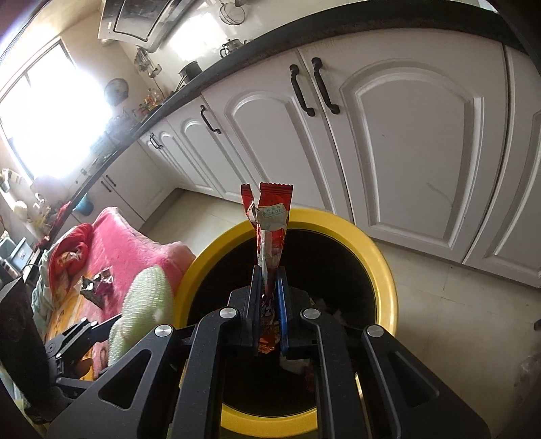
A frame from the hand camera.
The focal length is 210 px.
Report the depth value at the spot at (331, 168).
The camera is 522 millimetres from the spot at (331, 168).
Please give distance of the spot at (181, 216) from the spot at (329, 332).
Roughly 1600 millimetres in a straight line.
camera to the spot at (252, 340) distance pls
It's about 68 millimetres away.
Quick one: depth of the spot at (282, 71)?
362 millimetres, roughly.
